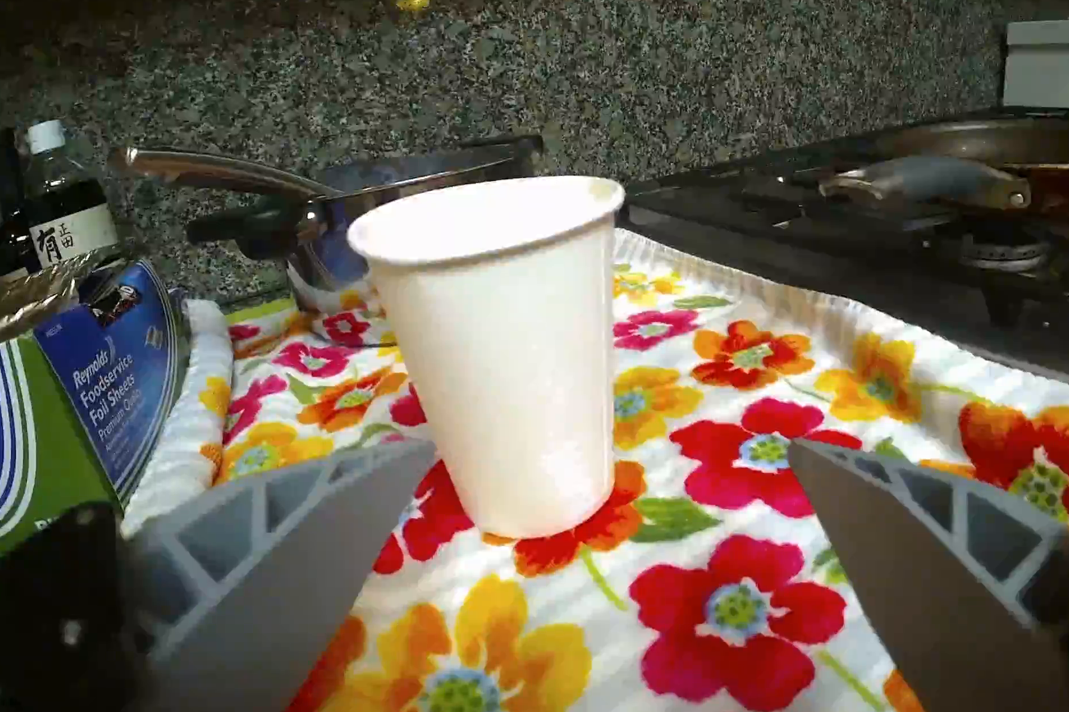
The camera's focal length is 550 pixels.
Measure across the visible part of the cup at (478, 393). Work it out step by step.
True size ≈ 11.9 cm
Opposite edges: (473, 520), (487, 181)
Apparent size = sqrt((487 - 473)^2 + (520 - 181)^2) = 339 px
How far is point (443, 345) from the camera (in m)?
0.147
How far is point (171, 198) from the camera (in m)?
0.482
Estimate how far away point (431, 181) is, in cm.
33.3
